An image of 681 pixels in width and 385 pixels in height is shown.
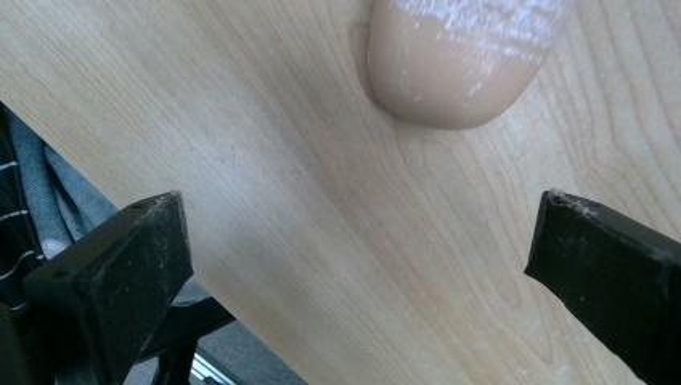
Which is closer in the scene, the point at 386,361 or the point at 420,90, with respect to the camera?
the point at 420,90

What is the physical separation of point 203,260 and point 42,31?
108 millimetres

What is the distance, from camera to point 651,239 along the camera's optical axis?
0.063 meters

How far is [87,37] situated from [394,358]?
7.99 inches

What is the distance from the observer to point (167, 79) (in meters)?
0.131

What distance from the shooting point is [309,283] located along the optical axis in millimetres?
171

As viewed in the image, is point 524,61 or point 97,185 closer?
point 524,61

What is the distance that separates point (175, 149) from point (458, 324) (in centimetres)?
16.0

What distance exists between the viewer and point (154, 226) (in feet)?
0.244

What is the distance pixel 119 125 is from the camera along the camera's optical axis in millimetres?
139

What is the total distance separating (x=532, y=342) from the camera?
0.186 metres

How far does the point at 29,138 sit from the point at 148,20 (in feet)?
0.434

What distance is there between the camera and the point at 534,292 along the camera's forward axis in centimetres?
17.2

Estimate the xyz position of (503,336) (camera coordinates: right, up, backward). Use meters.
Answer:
(0.088, -0.076, -0.185)

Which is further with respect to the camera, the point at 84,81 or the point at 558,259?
the point at 84,81

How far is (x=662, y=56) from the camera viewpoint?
0.126 metres

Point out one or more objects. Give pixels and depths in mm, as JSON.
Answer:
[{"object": "soap", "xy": [463, 63], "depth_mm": 103}]

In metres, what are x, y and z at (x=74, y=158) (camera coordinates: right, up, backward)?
(-0.110, 0.015, -0.144)
